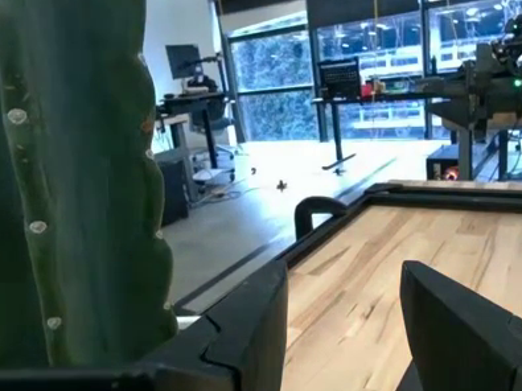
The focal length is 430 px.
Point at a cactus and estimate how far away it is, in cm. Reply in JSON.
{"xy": [65, 9], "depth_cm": 11.4}
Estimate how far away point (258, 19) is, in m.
5.266
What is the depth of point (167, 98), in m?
4.191
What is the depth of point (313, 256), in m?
0.631
